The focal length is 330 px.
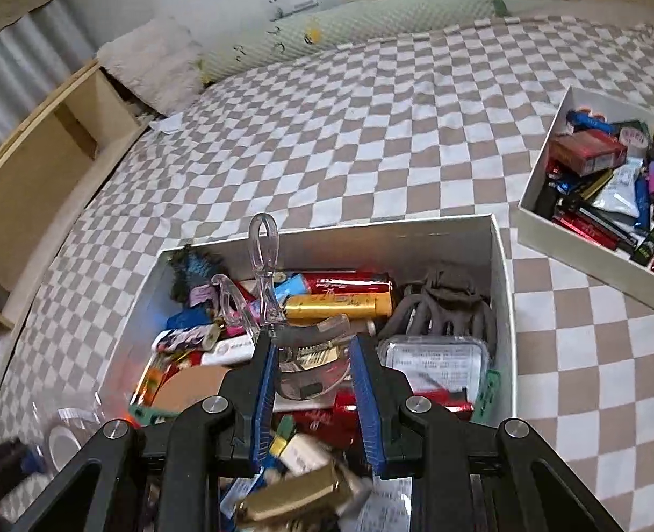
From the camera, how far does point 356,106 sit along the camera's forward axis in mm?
527

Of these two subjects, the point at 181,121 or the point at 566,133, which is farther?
the point at 181,121

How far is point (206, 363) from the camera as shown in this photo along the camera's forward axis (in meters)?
0.25

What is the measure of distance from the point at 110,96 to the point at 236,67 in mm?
398

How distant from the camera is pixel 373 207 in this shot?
0.38m

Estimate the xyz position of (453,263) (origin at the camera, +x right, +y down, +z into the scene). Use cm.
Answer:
(9.1, -0.2, 22.7)

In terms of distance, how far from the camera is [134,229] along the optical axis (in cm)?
56.0

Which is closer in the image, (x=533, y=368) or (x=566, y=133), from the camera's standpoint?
(x=533, y=368)

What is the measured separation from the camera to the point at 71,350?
43.0cm

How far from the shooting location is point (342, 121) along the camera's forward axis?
513 mm

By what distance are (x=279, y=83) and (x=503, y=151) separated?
0.59 meters

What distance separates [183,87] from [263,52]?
0.26 m

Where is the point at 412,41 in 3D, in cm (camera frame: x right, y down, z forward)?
(20.4, -51.3, 61.9)

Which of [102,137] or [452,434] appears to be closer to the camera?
[452,434]

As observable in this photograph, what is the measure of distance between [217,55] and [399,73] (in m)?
0.63

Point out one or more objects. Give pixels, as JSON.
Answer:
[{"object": "clear plastic hair clip", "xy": [262, 253]}, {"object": "wooden shelf", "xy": [16, 188]}]

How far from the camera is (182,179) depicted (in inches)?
23.35

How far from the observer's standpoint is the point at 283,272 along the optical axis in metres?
0.29
